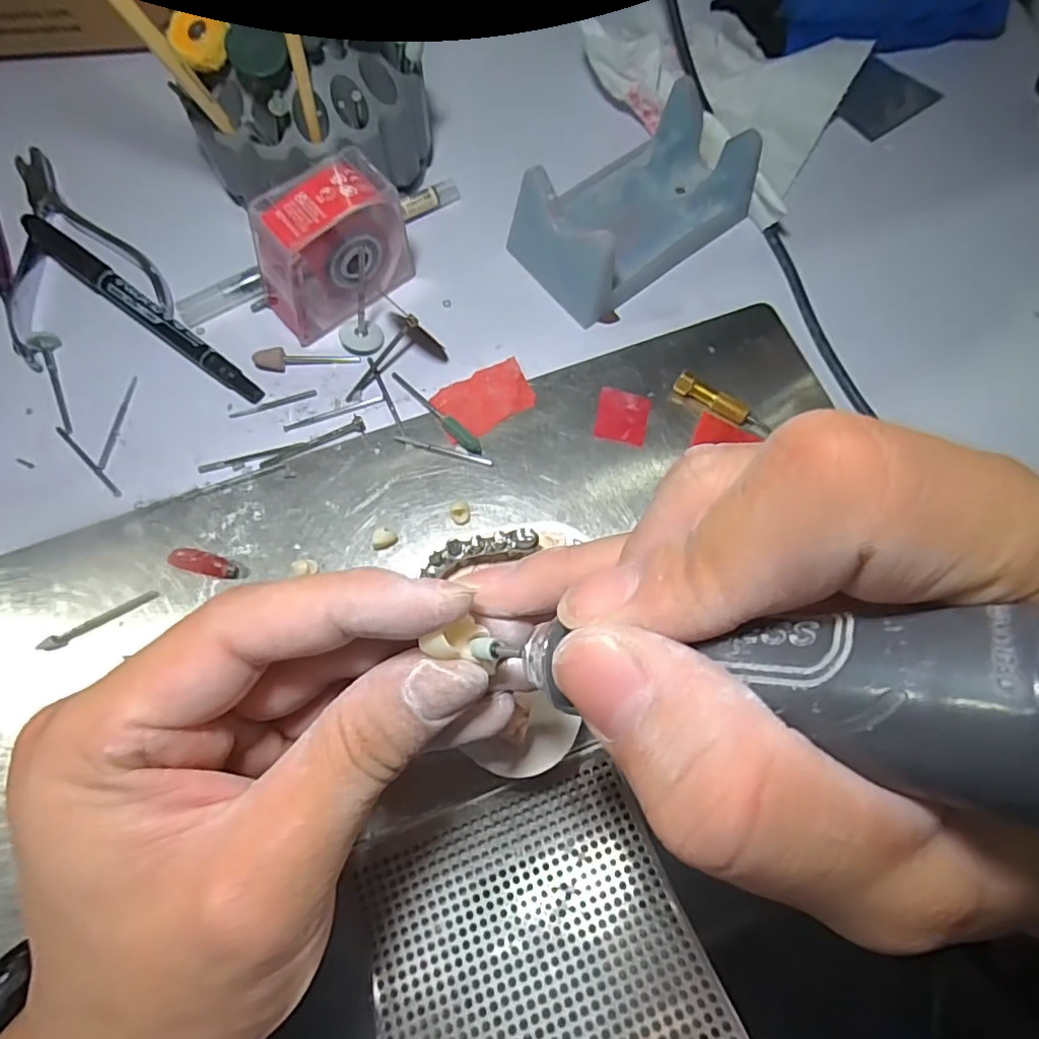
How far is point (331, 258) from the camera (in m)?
0.24
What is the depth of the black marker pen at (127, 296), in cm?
26.7
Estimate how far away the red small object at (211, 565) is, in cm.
23.5
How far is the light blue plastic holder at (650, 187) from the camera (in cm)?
27.3
